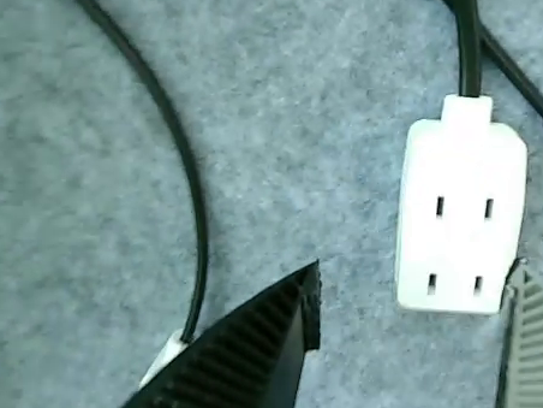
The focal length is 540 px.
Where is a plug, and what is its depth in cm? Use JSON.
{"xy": [463, 184], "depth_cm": 12.5}
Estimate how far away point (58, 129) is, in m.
0.150
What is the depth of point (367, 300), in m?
0.171
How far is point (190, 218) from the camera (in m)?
0.160
